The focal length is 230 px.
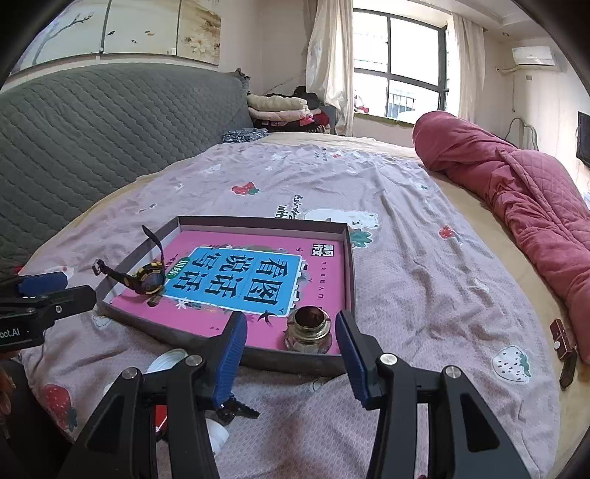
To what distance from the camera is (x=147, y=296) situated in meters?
0.244

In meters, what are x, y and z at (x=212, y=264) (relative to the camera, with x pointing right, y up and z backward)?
(-0.111, -0.009, -0.302)

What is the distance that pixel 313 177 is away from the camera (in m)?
0.600

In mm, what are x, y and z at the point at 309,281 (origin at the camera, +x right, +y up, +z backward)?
(21, -28, -273)

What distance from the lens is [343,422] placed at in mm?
140

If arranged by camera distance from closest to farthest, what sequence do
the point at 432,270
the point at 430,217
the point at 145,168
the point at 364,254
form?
1. the point at 432,270
2. the point at 364,254
3. the point at 430,217
4. the point at 145,168

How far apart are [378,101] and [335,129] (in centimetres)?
119.0

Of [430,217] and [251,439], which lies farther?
[430,217]

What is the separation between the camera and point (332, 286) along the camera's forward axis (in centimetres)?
26.4

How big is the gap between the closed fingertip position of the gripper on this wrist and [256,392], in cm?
9.4

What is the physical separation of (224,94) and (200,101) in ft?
1.012

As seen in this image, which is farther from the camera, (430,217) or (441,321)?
(430,217)

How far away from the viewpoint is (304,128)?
5.610 feet

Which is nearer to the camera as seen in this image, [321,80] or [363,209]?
[363,209]

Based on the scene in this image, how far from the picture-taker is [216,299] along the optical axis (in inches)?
9.64

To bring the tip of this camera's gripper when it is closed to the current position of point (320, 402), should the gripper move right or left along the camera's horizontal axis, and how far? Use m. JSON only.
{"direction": "right", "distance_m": 0.021}

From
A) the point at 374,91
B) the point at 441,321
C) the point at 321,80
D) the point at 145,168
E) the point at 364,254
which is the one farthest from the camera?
the point at 374,91

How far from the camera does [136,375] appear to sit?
6.0cm

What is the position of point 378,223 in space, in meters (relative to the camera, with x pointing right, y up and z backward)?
(0.164, 0.066, -0.412)

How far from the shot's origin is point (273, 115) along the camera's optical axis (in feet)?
5.330

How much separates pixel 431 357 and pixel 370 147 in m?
1.320

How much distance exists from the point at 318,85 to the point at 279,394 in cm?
284.5

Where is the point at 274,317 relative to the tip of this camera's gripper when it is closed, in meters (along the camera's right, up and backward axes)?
(-0.020, -0.024, -0.096)

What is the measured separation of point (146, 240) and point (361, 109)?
11.298 feet

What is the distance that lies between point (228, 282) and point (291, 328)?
4.73 inches

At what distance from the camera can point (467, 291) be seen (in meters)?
0.245

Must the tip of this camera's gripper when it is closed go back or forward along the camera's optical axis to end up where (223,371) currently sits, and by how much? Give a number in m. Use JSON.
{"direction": "back", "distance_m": 0.054}
